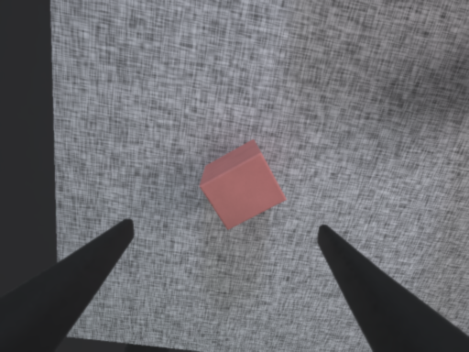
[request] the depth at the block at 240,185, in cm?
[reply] 19.1 cm.
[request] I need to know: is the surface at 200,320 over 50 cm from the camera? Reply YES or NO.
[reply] NO.
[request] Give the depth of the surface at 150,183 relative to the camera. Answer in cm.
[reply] 24.9 cm.
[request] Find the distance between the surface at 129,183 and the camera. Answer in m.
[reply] 0.249 m.
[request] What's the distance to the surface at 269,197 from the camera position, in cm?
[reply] 19.5 cm.
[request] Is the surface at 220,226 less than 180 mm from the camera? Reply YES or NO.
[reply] NO.
